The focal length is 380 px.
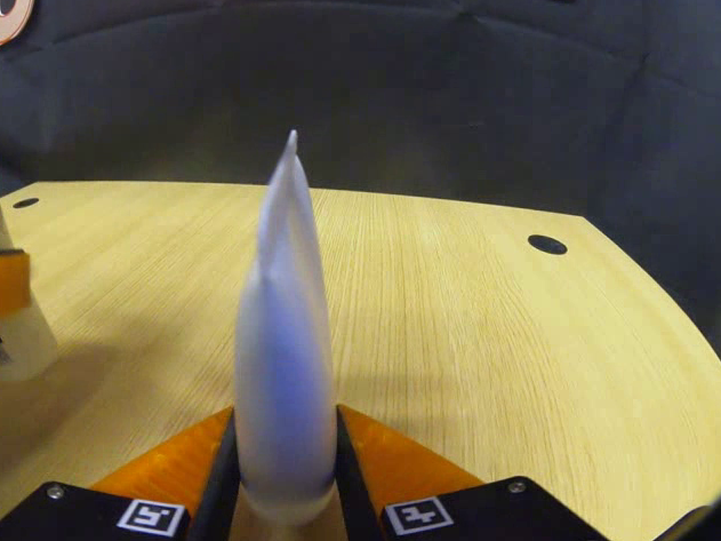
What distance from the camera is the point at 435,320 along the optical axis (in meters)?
0.293

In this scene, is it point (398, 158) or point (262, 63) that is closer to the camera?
point (262, 63)

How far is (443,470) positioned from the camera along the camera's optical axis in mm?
99

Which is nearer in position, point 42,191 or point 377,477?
point 377,477

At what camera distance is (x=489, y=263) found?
382 millimetres

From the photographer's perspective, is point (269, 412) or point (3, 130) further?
point (3, 130)

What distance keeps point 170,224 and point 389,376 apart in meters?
0.332

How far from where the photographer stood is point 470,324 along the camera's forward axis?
29.2 centimetres

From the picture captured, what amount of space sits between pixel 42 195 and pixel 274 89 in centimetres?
48.8

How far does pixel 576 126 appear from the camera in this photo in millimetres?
425

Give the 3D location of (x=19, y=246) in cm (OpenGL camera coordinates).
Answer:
(-43.4, 3.0, -32.1)

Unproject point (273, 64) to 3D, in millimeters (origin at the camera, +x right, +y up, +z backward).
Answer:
(-99, 304, -398)

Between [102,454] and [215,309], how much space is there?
0.160 metres

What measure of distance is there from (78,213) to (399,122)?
485 mm

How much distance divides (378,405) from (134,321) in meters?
0.198

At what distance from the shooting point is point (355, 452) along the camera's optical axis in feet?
0.364

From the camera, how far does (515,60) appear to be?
1.223 ft

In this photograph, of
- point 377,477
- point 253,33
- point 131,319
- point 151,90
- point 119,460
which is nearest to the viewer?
point 377,477

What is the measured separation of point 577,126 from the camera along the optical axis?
42.5cm

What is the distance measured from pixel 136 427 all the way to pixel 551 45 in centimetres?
61.6

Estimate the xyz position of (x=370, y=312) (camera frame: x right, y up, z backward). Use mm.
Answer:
(9, -39, -295)

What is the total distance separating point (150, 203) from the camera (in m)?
0.454

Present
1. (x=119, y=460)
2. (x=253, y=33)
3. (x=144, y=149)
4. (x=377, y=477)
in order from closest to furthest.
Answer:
(x=377, y=477) < (x=119, y=460) < (x=253, y=33) < (x=144, y=149)
